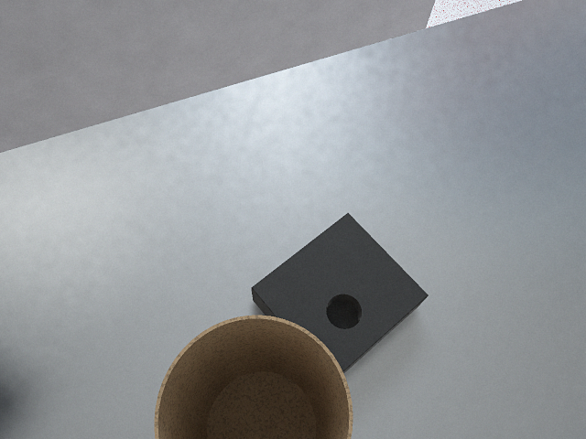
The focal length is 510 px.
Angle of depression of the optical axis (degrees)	65
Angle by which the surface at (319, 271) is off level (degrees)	0
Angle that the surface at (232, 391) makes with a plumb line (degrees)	90
